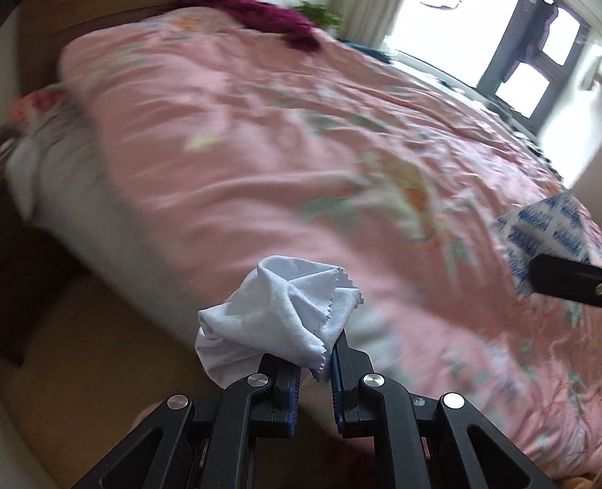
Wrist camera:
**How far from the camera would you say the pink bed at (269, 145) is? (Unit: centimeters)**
Approximately 30.3 centimeters.

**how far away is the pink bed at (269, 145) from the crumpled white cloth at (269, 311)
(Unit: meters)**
Approximately 0.258 meters.

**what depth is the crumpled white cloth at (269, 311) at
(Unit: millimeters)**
Approximately 91 millimeters.

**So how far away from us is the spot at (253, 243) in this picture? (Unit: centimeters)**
Approximately 20.5 centimeters.

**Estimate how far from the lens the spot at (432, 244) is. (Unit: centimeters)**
Approximately 27.8 centimeters.

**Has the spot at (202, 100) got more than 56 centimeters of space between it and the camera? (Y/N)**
N.

